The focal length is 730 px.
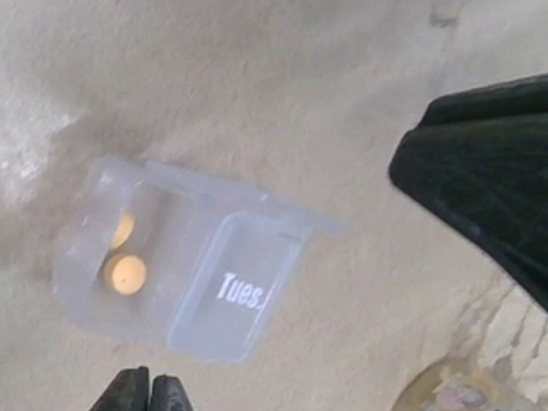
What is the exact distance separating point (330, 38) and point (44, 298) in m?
0.104

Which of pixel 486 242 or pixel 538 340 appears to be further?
pixel 538 340

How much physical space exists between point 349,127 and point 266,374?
83 mm

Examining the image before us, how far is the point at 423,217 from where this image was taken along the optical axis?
25.8cm

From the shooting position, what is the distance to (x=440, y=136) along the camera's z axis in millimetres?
155

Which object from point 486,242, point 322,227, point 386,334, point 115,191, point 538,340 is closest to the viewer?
point 486,242

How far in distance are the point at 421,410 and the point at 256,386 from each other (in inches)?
3.04

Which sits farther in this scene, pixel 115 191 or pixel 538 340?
pixel 538 340

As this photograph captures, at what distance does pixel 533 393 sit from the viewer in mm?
355

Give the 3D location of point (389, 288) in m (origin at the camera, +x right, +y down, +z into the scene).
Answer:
(0.040, 0.030, 0.261)

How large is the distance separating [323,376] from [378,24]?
0.389 feet

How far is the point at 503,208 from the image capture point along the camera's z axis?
0.506ft

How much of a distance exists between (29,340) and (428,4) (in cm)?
14.9

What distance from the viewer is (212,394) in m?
0.226

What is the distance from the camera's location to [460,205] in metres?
0.159

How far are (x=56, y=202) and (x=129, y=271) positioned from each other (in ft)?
0.091

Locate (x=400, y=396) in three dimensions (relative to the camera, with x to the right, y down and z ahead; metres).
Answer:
(0.048, 0.075, 0.288)

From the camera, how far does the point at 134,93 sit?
17.5 cm

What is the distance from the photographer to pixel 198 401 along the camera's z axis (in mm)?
223

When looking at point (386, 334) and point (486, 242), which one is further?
point (386, 334)

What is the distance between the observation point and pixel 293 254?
199 millimetres

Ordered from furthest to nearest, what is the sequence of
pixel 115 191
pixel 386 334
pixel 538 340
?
pixel 538 340
pixel 386 334
pixel 115 191

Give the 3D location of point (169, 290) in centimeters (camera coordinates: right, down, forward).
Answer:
(-2.7, 2.2, 18.4)
